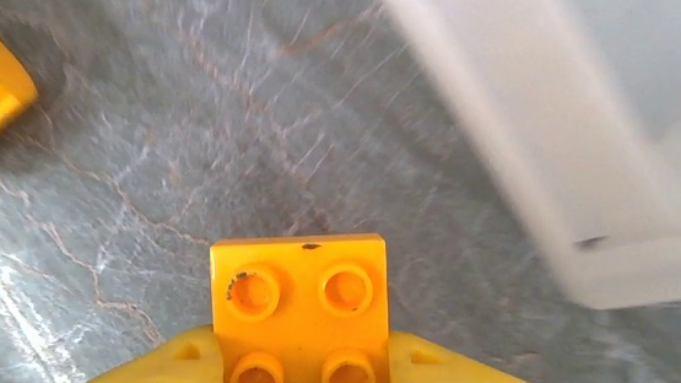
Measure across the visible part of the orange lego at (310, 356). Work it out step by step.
Physical size ~ 2.8 cm
Opposite edges: (225, 359), (387, 355)
Size in the image = sqrt((387 - 225)**2 + (359 - 355)**2) = 162 px
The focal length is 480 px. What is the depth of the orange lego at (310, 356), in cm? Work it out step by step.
Depth = focal length * physical size / size in the image = 480 * 2.8 / 162 = 8.3 cm
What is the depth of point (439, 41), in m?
0.097
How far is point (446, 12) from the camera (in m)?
0.093
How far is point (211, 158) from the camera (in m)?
0.125
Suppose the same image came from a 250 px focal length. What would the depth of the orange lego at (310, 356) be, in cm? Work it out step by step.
Depth = focal length * physical size / size in the image = 250 * 2.8 / 162 = 4.3 cm
